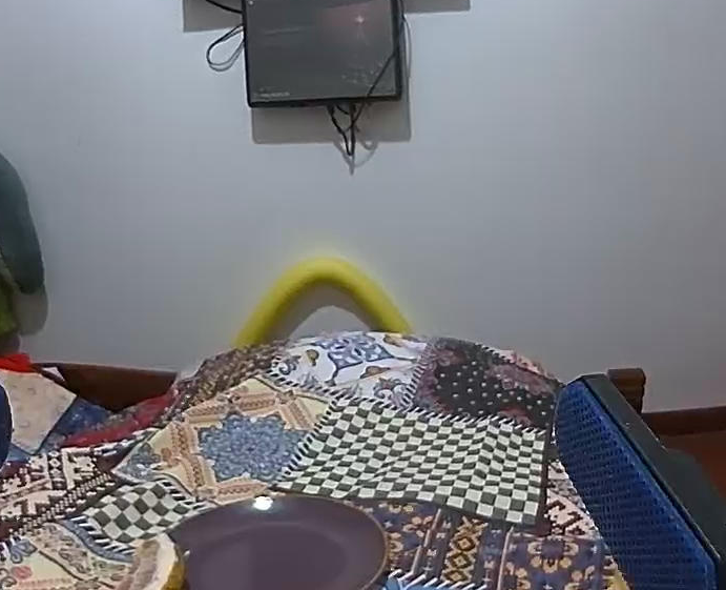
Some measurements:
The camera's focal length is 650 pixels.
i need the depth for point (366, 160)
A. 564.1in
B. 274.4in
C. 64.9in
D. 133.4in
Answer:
C.
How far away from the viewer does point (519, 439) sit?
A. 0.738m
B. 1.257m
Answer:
A.
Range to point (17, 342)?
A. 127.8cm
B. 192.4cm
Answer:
B.
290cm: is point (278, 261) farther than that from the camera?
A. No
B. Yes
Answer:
A.
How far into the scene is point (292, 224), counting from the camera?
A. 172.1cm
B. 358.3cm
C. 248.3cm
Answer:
A.
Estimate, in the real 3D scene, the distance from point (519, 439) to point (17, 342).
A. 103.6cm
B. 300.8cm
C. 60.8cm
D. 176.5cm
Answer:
D.
